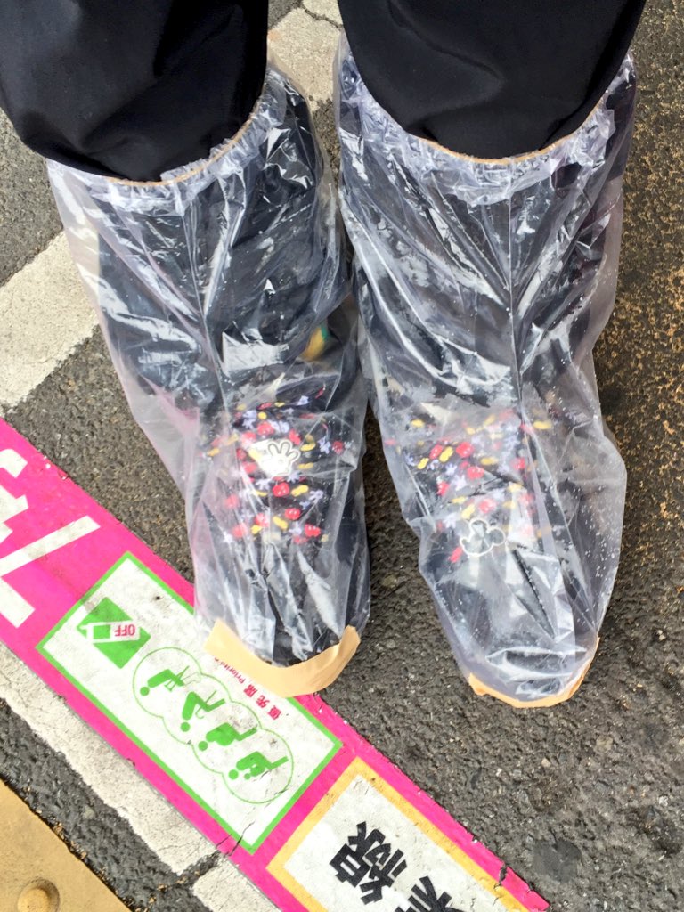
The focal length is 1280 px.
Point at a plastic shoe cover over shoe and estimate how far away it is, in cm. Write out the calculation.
Pixel: (496, 375)
Endpoints: (346, 46), (537, 704)
Span in the image = sqrt((537 - 346)^2 + (704 - 46)^2) = 685 px
Real span ≈ 41.6 cm
Distance from the camera = focal length * real span / span in the image = 1280 * 41.6 / 685 = 77.7 cm
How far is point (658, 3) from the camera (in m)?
1.01
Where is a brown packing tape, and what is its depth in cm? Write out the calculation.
Pixel: (279, 674)
Endpoints: (204, 647), (343, 669)
Span in the image = sqrt((343 - 204)^2 + (669 - 647)^2) = 141 px
Real span ≈ 8.9 cm
Distance from the camera = focal length * real span / span in the image = 1280 * 8.9 / 141 = 80.8 cm
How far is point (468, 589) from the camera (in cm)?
79.2
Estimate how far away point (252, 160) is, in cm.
72.1
